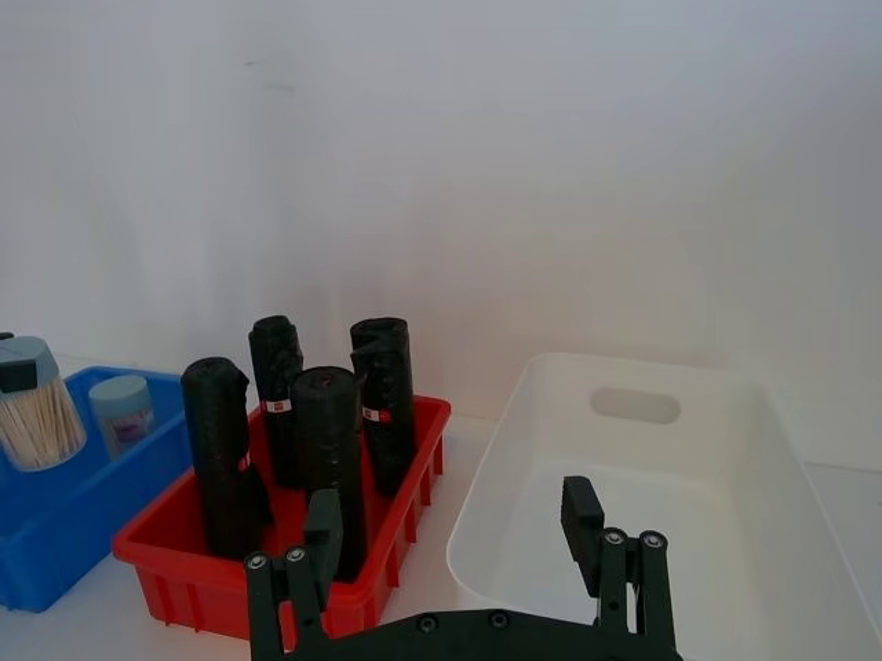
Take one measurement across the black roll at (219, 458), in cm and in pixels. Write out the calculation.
Real size ≈ 3.7 cm
Edge pixels: (193, 463), (249, 454)
Size in the image = √((249 - 193)² + (463 - 454)²) = 57 px
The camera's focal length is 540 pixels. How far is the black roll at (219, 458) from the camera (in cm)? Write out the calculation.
Depth = focal length · real size / size in the image = 540 · 3.7 / 57 = 35.1 cm
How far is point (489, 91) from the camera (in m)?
0.49
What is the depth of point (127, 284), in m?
0.69
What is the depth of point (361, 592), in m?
0.31
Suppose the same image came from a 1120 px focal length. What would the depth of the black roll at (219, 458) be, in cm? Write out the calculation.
Depth = focal length · real size / size in the image = 1120 · 3.7 / 57 = 72.7 cm
